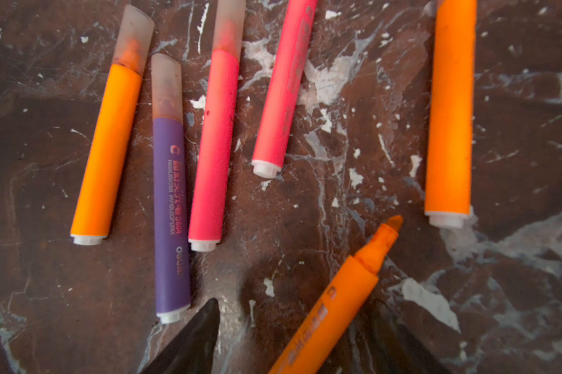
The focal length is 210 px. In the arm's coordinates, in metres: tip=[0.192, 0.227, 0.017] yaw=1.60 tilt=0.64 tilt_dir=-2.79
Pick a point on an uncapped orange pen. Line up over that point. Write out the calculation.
Uncapped orange pen: pixel (340, 304)
Going straight down, the gripper lands at: (294, 300)
Gap right in the picture ≈ 0.022 m
Gap up in the picture ≈ 0.005 m
Picture right, in the arm's axes = (cos(yaw), sin(yaw)) = (cos(1.60), sin(1.60)) = (-0.029, 1.000)
Picture up, in the arm's axes = (-sin(yaw), cos(yaw)) = (-1.000, -0.029)
Move = gap right · picture right + gap up · picture up = 0.022 · (-0.029, 1.000) + 0.005 · (-1.000, -0.029) = (-0.006, 0.022) m
New position = tip + move = (0.192, 0.227) + (-0.006, 0.022) = (0.186, 0.249) m
Distance to move = √((-0.006)² + 0.022²) = 0.023 m
Lined up already (within 0.02 m)? 0.023 ≥ 0.02, so no
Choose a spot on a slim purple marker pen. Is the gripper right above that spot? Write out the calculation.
Slim purple marker pen: pixel (170, 200)
Going straight down, the gripper lands at: (294, 300)
Gap right in the picture ≈ -0.062 m
Gap up in the picture ≈ 0.047 m
Picture right, in the arm's axes = (cos(yaw), sin(yaw)) = (cos(1.60), sin(1.60)) = (-0.029, 1.000)
Picture up, in the arm's axes = (-sin(yaw), cos(yaw)) = (-1.000, -0.029)
Move = gap right · picture right + gap up · picture up = -0.062 · (-0.029, 1.000) + 0.047 · (-1.000, -0.029) = (-0.045, -0.063) m
New position = tip + move = (0.192, 0.227) + (-0.045, -0.063) = (0.147, 0.164) m
Distance to move = √((-0.045)² + (-0.063)²) = 0.077 m
Lined up (within 0.02 m)? 0.077 ≥ 0.02, so no
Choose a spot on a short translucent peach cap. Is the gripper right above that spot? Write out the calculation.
Short translucent peach cap: pixel (134, 35)
Going straight down, the gripper lands at: (294, 300)
Gap right in the picture ≈ -0.095 m
Gap up in the picture ≈ 0.142 m
Picture right, in the arm's axes = (cos(yaw), sin(yaw)) = (cos(1.60), sin(1.60)) = (-0.029, 1.000)
Picture up, in the arm's axes = (-sin(yaw), cos(yaw)) = (-1.000, -0.029)
Move = gap right · picture right + gap up · picture up = -0.095 · (-0.029, 1.000) + 0.142 · (-1.000, -0.029) = (-0.139, -0.099) m
New position = tip + move = (0.192, 0.227) + (-0.139, -0.099) = (0.053, 0.128) m
Distance to move = √((-0.139)² + (-0.099)²) = 0.171 m
Lined up (within 0.02 m)? 0.171 ≥ 0.02, so no
